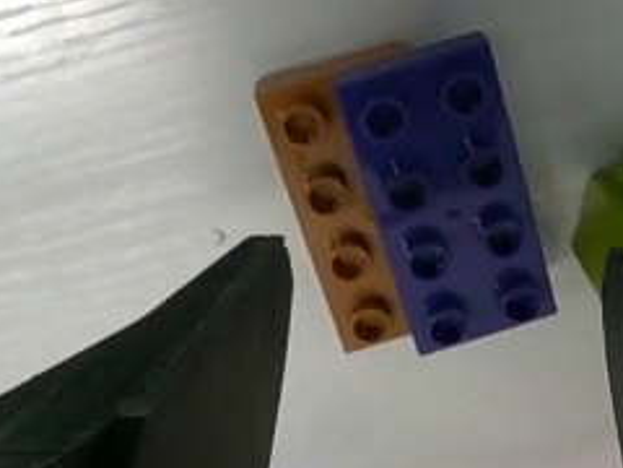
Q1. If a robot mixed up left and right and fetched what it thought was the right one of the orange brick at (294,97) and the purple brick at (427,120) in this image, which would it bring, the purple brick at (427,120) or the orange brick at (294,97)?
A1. The orange brick

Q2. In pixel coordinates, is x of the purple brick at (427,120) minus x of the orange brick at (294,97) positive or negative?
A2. Positive

